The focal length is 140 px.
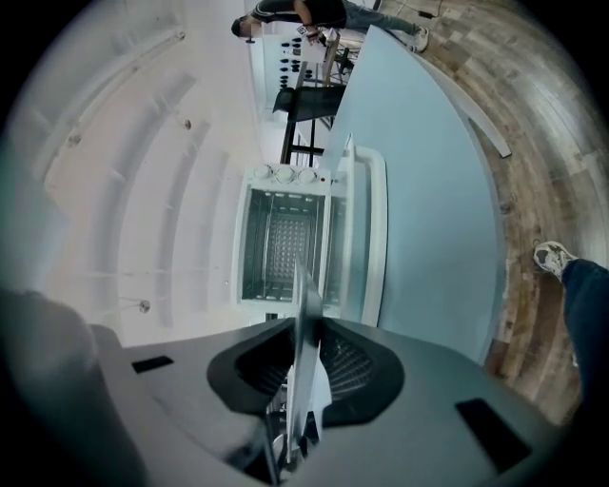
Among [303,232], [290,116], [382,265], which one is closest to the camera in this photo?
[382,265]

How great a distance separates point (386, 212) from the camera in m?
0.173

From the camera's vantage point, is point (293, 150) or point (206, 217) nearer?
point (293, 150)

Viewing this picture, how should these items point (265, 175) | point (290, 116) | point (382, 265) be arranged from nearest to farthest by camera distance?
point (382, 265), point (265, 175), point (290, 116)

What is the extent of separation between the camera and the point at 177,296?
8.719ft

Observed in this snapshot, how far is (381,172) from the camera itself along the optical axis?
174 mm

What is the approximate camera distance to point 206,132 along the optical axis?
9.525ft

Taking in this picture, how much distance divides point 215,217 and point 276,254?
14.942 feet

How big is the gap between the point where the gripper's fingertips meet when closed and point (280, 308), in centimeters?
29.6

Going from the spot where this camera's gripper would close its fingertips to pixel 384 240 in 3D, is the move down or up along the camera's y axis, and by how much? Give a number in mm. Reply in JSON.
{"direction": "up", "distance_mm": 63}

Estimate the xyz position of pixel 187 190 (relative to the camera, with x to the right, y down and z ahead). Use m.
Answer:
(-2.983, -1.427, 2.849)

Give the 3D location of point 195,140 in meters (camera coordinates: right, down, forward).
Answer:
(-2.898, -2.788, 2.645)

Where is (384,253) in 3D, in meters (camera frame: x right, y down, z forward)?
(0.097, 0.007, 0.168)

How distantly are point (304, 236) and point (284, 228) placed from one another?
9.4 centimetres

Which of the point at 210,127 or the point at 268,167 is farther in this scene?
the point at 210,127

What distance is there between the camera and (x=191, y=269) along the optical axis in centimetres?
318.9

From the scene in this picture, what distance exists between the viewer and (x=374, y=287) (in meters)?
0.164

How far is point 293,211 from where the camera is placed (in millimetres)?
577

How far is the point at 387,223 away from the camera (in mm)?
173

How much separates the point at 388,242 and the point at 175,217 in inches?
158.38

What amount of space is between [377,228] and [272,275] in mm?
526

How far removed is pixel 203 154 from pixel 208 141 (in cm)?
51.2

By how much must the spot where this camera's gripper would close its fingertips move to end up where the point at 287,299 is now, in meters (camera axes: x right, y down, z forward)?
(-0.050, 0.098, 0.300)

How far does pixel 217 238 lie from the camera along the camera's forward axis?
422.1 centimetres

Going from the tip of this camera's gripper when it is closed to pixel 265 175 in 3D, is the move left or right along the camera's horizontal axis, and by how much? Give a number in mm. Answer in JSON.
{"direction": "left", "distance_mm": 107}

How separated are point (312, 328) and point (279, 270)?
539 mm
